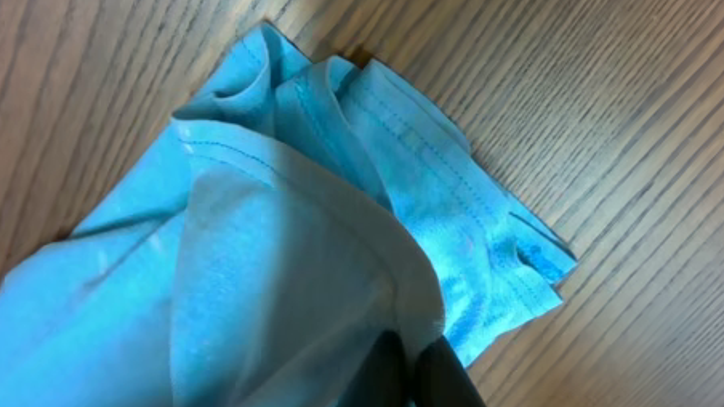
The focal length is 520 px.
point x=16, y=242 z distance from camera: 23.7 cm
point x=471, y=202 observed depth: 22.0 cm
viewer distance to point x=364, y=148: 20.4 cm
